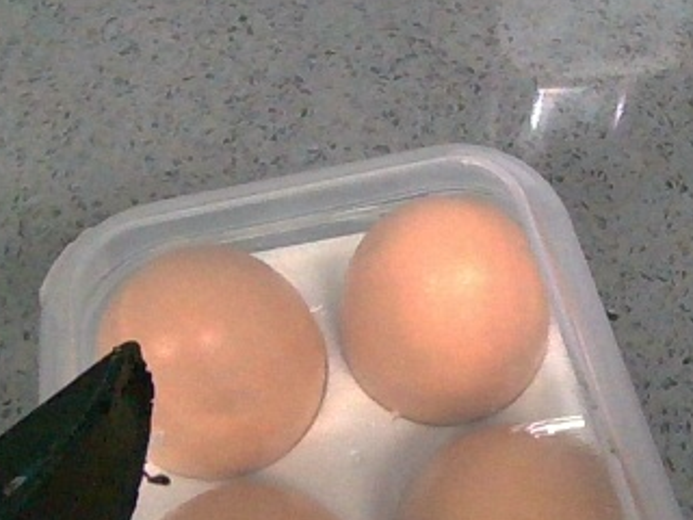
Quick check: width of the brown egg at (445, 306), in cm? 3.9 centimeters
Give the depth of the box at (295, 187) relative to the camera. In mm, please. 154 millimeters
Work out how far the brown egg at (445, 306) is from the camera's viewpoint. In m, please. 0.150 meters
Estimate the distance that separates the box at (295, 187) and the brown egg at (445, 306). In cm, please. 3.4 centimeters
